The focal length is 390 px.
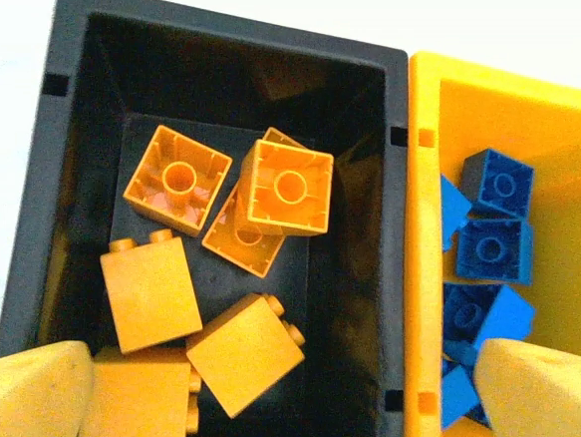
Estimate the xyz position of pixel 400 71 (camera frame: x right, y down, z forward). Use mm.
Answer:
(40, -54, 143)

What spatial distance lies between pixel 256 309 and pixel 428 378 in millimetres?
69

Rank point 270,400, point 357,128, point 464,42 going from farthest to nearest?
1. point 464,42
2. point 270,400
3. point 357,128

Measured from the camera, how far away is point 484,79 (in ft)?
0.497

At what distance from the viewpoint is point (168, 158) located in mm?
174

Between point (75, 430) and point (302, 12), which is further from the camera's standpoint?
point (302, 12)

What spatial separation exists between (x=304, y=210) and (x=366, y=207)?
26mm

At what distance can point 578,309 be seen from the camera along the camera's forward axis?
19.0cm

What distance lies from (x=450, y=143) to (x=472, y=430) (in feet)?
0.474

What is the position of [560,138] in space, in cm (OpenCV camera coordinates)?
(12.9, -3.8, 18.9)

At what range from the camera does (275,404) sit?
19.0 cm

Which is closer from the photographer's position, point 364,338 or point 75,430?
point 75,430

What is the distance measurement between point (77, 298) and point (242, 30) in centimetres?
11.0

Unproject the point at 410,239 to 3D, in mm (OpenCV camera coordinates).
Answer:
(41, 7, 135)

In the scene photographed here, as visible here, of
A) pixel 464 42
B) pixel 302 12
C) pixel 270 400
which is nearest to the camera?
pixel 270 400

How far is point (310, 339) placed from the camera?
0.194 meters

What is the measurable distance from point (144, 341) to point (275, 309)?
5.4 centimetres

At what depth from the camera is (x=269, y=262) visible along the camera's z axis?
0.585ft

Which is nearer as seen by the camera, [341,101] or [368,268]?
[368,268]

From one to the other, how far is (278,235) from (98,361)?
0.091 meters

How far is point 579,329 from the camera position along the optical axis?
18.8cm

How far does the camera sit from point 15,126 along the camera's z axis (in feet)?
0.586

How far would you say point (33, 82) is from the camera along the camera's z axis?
7.20 inches
